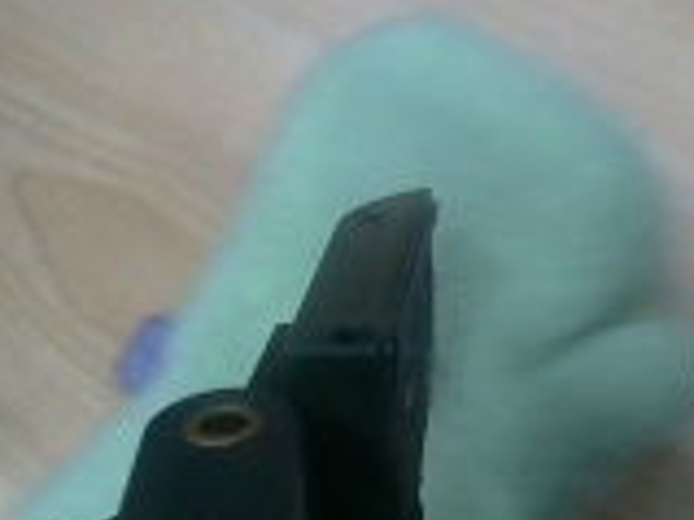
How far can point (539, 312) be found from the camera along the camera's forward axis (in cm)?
13.2

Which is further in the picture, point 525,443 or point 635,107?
point 635,107

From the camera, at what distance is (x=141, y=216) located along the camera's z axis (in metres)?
0.178

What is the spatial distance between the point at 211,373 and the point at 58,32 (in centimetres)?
9.7

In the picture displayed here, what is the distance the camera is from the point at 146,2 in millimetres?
200

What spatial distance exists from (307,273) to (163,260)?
4.0 centimetres

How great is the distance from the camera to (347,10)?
0.629 feet

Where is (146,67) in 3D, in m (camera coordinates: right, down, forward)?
(-0.039, -0.038, 0.193)

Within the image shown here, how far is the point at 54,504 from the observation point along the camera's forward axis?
142 mm

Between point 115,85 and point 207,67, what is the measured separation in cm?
1.8

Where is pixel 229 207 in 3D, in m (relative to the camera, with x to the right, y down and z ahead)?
(-0.020, -0.010, 0.176)

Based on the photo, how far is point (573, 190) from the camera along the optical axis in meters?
0.134

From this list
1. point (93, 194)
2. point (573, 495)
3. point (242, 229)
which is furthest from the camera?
point (93, 194)

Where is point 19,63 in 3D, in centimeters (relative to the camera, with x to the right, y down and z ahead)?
(-6.4, -3.9, 19.8)

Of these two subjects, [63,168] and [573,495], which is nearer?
[573,495]

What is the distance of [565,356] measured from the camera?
131mm

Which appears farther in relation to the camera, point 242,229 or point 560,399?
point 242,229

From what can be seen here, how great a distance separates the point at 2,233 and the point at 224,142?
0.043 metres

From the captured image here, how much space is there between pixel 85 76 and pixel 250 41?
0.033 m

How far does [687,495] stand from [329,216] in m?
0.069

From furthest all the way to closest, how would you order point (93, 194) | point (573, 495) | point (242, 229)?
1. point (93, 194)
2. point (242, 229)
3. point (573, 495)

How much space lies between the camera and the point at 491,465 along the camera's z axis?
0.127 meters

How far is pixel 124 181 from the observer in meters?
0.182
